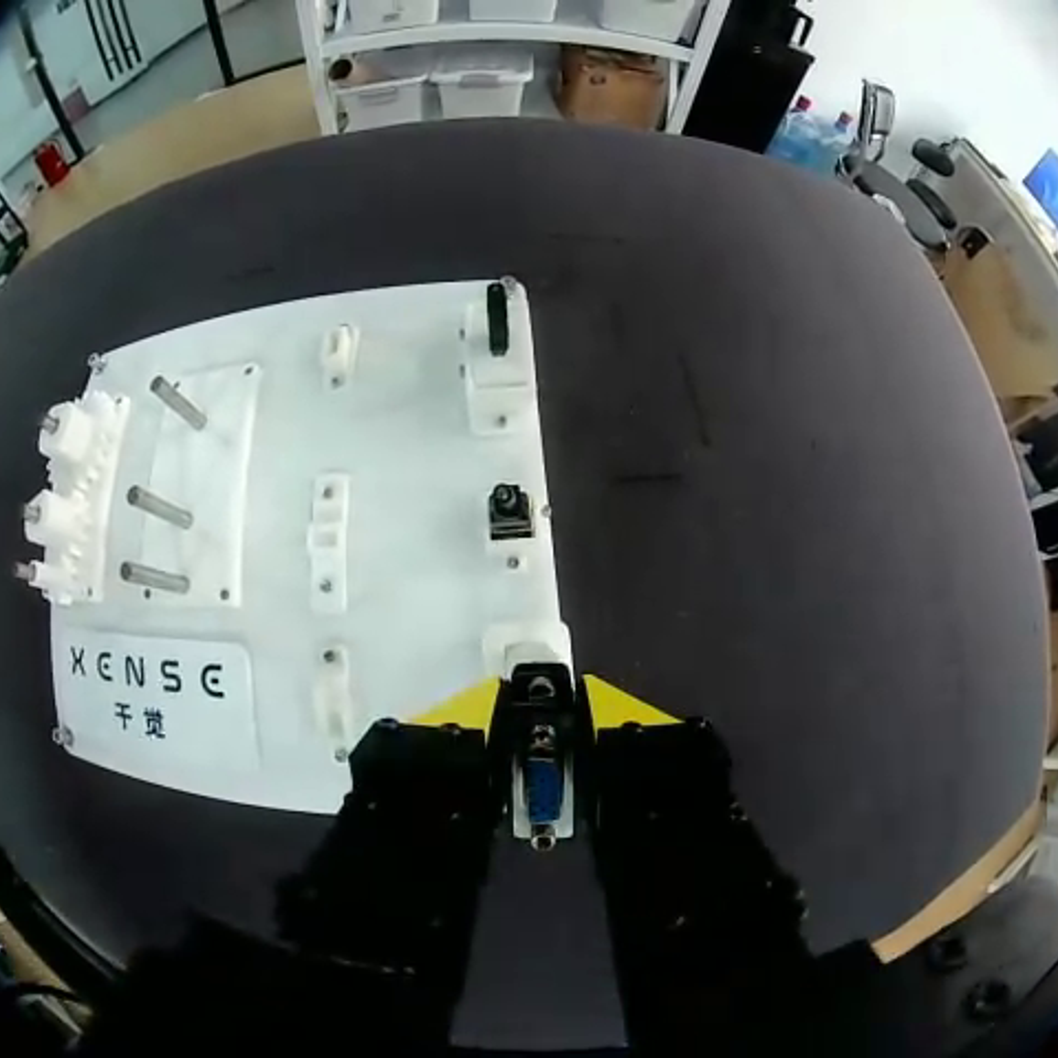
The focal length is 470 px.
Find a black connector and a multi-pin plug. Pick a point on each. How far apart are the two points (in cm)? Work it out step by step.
Black connector: pixel (512, 512), depth ≈ 17.3 cm
Multi-pin plug: pixel (538, 768), depth ≈ 9.4 cm
Difference across the image ≈ 6.0 cm
Depth difference = 17.3 − 9.4 = 7.9 cm
Straight-line distance = √(difference across the image² + depth difference²) = √(6.0² + 7.9²) = 9.9 cm
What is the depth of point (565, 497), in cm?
20.7
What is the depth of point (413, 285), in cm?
22.7
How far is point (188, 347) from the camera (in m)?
0.191
